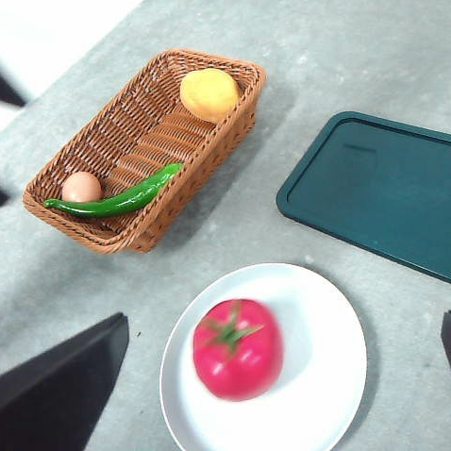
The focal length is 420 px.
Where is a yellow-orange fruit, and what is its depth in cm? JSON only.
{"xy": [209, 92], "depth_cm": 51.3}
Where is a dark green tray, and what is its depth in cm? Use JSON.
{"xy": [428, 200], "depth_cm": 43.1}
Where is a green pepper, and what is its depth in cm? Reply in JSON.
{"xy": [118, 200], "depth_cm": 49.2}
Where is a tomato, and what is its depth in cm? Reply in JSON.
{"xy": [237, 350], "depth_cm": 33.5}
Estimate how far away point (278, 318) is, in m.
0.401
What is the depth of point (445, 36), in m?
0.568
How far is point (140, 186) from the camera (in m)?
0.495
